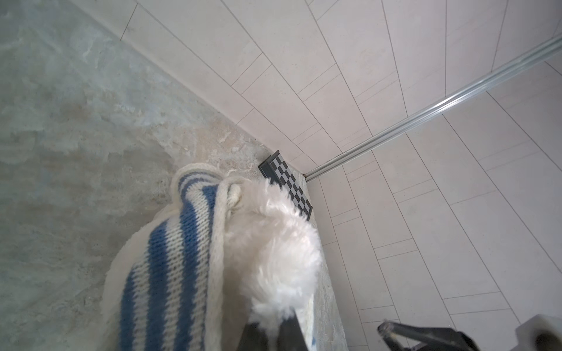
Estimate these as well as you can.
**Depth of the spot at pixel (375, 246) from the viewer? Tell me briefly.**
About 28.7 inches from the camera.

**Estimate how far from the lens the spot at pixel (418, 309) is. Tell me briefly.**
That's 24.0 inches.

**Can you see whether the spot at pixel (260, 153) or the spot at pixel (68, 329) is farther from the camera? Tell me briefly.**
The spot at pixel (260, 153) sits farther back.

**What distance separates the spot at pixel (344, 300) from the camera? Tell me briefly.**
Close to 29.2 inches.

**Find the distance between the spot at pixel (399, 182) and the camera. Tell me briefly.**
The camera is 29.0 inches from the spot at pixel (399, 182).

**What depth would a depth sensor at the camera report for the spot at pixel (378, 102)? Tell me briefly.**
About 26.9 inches from the camera.

